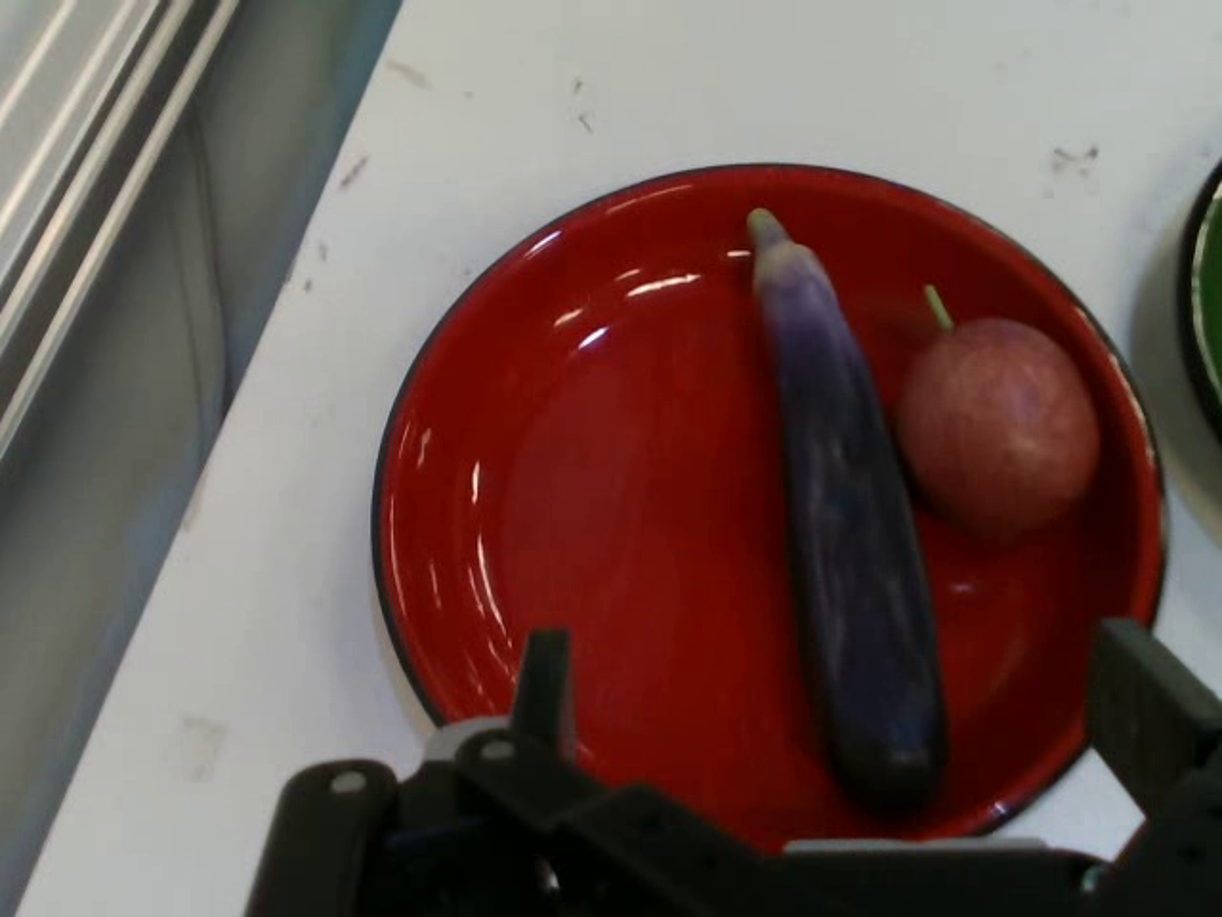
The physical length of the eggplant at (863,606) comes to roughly 182 mm.
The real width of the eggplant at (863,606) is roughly 37 mm.
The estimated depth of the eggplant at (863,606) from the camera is 335 mm.
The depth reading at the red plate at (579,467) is 410 mm.
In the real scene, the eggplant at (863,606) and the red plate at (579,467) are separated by 120 mm, point to point.
